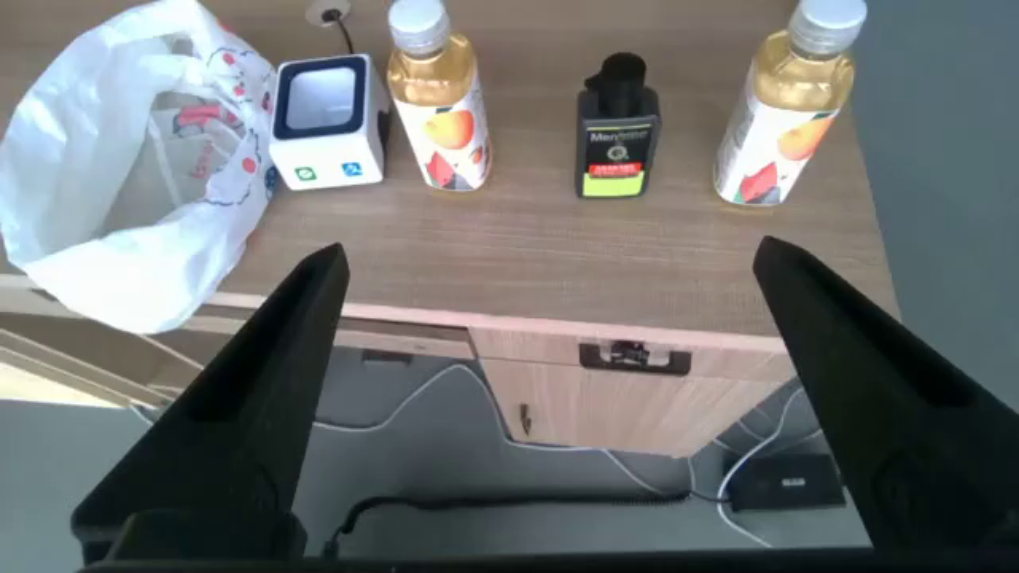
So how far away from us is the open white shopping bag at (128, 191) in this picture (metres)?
Roughly 0.529 m from the viewpoint.
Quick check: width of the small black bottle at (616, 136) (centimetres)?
That'd be about 6.1 cm.
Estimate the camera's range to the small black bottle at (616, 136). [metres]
Depth: 0.394 m.
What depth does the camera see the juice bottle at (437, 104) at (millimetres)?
Maybe 383 mm.
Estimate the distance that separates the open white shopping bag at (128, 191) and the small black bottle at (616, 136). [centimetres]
I get 49.2 cm.
